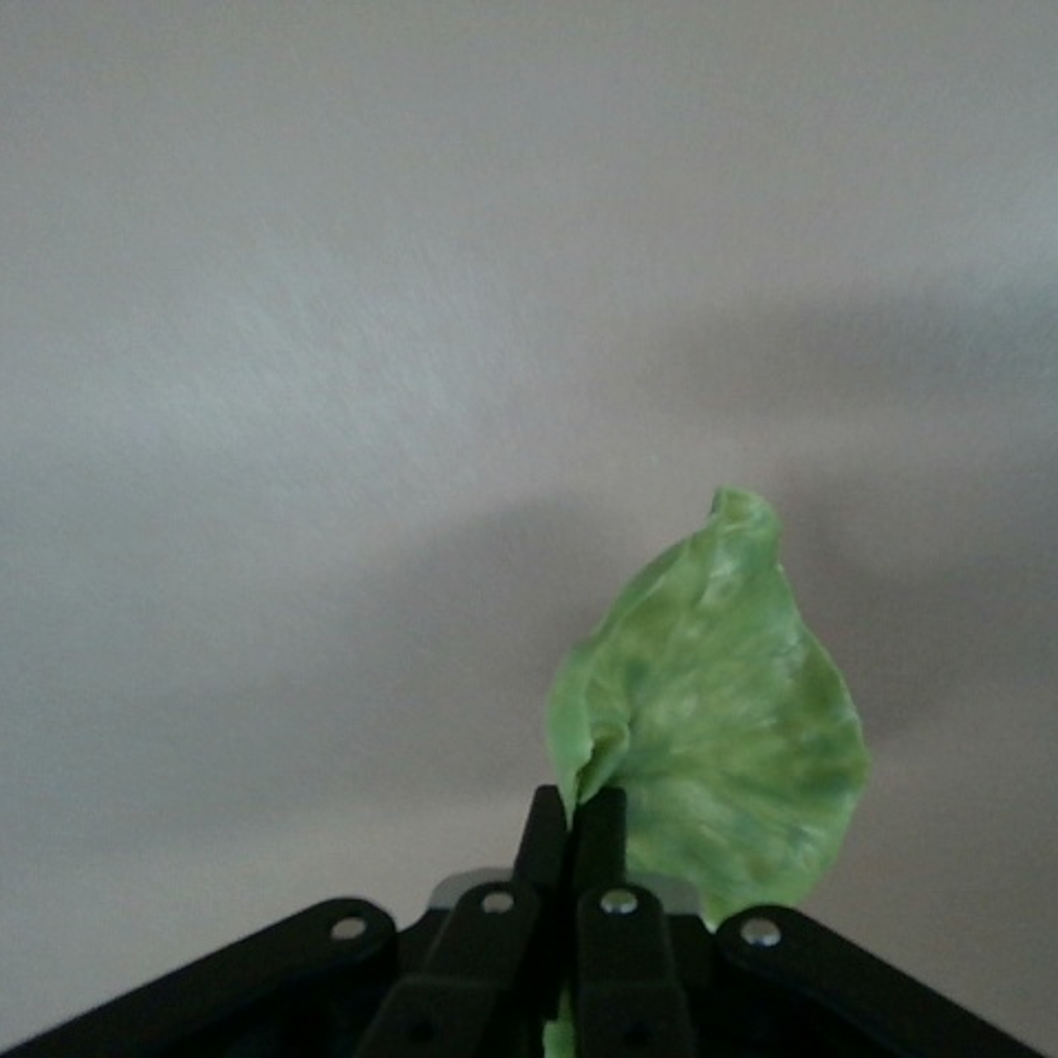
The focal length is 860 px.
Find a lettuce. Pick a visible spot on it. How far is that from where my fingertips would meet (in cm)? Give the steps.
Where the fingertips would meet: at (579, 861), depth ≈ 16.4 cm
Lettuce: at (719, 739), depth ≈ 16.8 cm
Ahead = object depth - fingertip depth = 16.8 - 16.4 = 0.4 cm
Right of the fingertips ≈ 2.7 cm
Down from the fingertips ≈ -2.3 cm
Total distance = √(ahead² + right² + down²) = √(0.4² + 2.7² + (-2.3)²) = 3.6 cm
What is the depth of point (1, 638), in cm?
28.6
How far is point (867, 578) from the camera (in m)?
0.274
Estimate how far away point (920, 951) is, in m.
0.294
